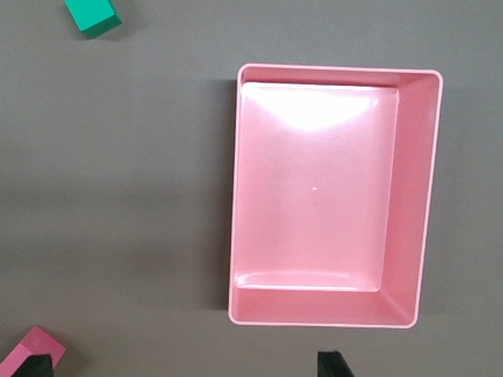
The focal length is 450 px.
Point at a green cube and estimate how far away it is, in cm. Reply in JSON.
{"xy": [88, 2], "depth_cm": 54.8}
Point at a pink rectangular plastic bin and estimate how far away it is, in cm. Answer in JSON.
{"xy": [337, 141], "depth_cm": 62.6}
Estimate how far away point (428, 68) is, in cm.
61.0
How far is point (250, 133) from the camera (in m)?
0.626
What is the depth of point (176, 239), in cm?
65.2
